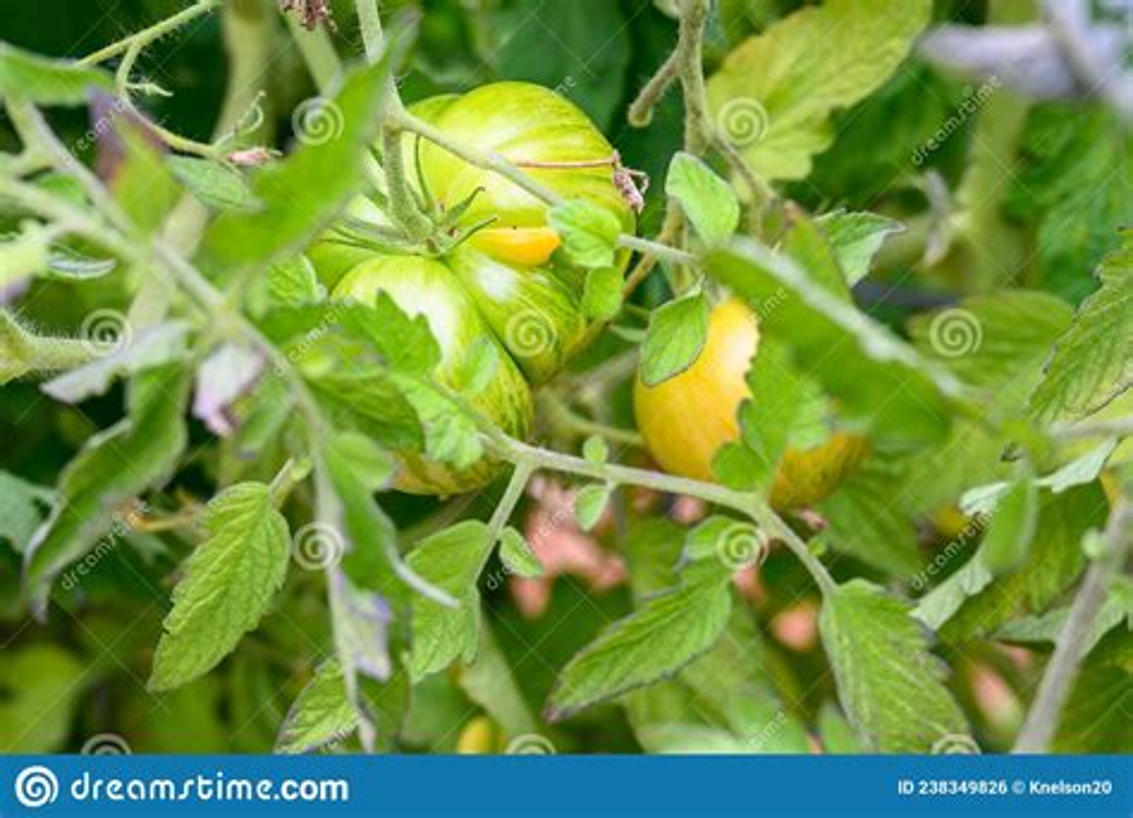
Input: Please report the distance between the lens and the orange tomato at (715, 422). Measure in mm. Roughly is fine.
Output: 752 mm
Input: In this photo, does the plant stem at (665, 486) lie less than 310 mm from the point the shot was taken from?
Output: no
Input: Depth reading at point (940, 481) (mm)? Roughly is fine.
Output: 826 mm
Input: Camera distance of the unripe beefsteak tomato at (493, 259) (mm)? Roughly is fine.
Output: 702 mm
